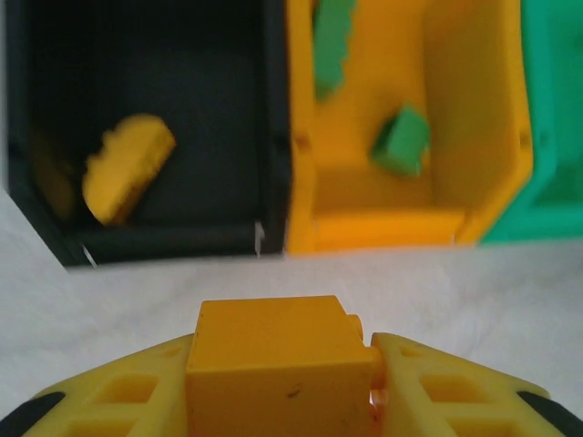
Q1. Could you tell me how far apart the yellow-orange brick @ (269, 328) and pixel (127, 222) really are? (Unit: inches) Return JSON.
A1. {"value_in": 6.6}

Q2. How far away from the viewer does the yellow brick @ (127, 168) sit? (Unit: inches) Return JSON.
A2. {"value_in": 7.6}

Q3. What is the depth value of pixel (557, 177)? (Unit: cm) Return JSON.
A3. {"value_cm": 26.5}

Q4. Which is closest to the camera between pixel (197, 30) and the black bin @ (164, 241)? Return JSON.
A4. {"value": "black bin @ (164, 241)"}

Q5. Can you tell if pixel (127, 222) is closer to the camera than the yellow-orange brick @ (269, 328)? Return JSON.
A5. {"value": false}

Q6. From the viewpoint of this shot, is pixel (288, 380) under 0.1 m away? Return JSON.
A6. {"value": true}

